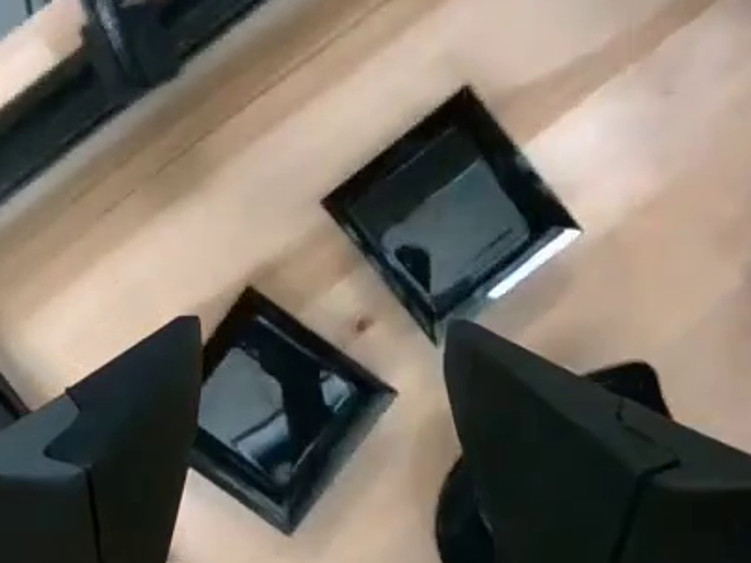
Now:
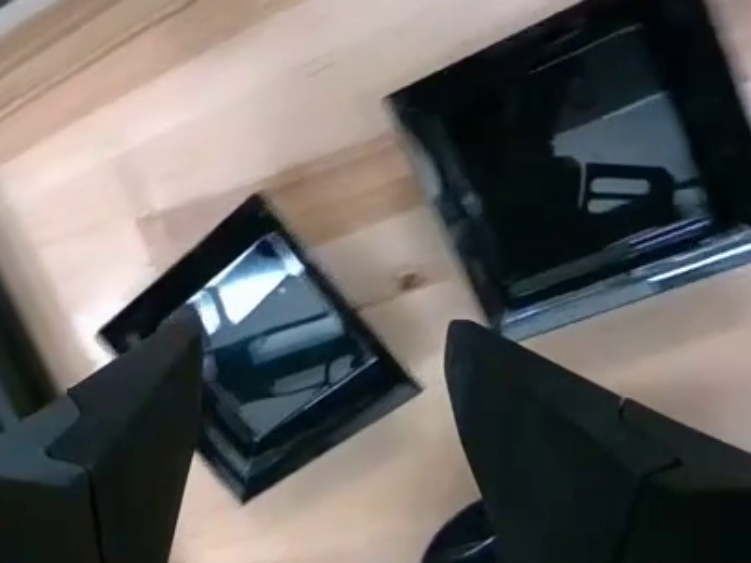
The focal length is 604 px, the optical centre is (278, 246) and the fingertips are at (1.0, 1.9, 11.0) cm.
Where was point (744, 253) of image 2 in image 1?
[555, 245]
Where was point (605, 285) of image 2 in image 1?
[487, 284]
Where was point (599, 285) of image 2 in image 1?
[483, 286]
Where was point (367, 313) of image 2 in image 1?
[346, 351]
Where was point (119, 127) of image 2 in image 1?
[119, 269]
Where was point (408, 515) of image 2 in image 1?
[413, 502]
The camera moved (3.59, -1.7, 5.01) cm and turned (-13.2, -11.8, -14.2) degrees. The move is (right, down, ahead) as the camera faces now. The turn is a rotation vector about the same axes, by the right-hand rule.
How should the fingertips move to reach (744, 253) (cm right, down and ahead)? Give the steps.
Same point in image 1: (555, 245)
Lens distortion: small
Corrected for the turn = (555, 245) rotated by (13.2, 11.8, 14.2) degrees = (737, 191)
Parallax in y = 191 - 253 = -62 px
Pixels from centre = 191 - 246 = -55 px
Depth = (focal length * move down - pixels from centre * move ahead) / parallax = (604 * (-1.7) - (-55) * 5.01) / (-62) = (-1026.8 - (-275.55)) / (-62) = -751.25 / (-62) = 12.1 cm
Right of the camera ~ 9.5 cm
Down from the camera ~ 0.1 cm
Offset = (right, down, depth) - fingertips = (9.5, 0.1, 12.1) - (1.0, 1.9, 11.0) = (8.5, -1.8, 1.1) cm
Between the fingers? no
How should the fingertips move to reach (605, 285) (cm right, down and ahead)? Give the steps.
Same point in image 1: (487, 284)
Lens distortion: small
Corrected for the turn = (487, 284) rotated by (13.2, 11.8, 14.2) degrees = (639, 214)
Parallax in y = 214 - 285 = -71 px
Pixels from centre = 214 - 246 = -32 px
Depth = (focal length * move down - pixels from centre * move ahead) / parallax = (604 * (-1.7) - (-32) * 5.01) / (-71) = (-1026.8 - (-160.32)) / (-71) = -866.48 / (-71) = 12.2 cm
Right of the camera = (x - centre x) * depth / focal length = (605 - 278) * 12.2 / 604 = 6.6 cm
Down from the camera = (y - centre y) * depth / focal length = (285 - 246) * 12.2 / 604 = 0.8 cm
Offset = (right, down, depth) - fingertips = (6.6, 0.8, 12.2) - (1.0, 1.9, 11.0) = (5.6, -1.1, 1.2) cm
Between the fingers? no
